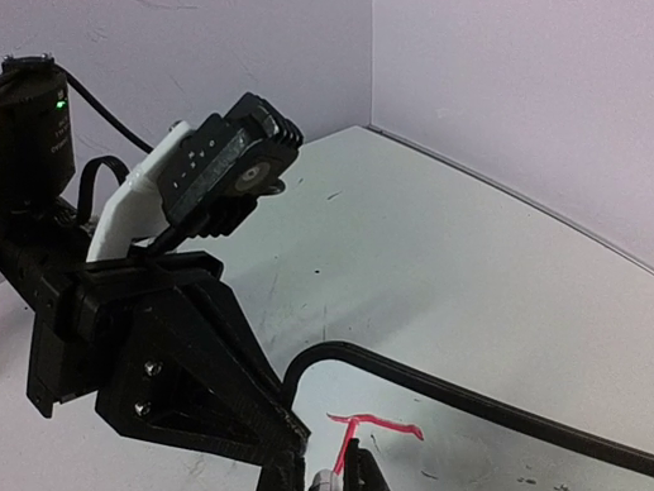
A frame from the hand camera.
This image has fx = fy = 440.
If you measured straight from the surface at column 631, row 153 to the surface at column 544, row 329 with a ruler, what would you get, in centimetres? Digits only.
26.3
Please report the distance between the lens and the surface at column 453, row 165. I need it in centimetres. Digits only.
69.3
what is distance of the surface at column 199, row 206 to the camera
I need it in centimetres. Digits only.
15.0
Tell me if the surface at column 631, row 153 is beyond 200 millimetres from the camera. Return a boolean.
true
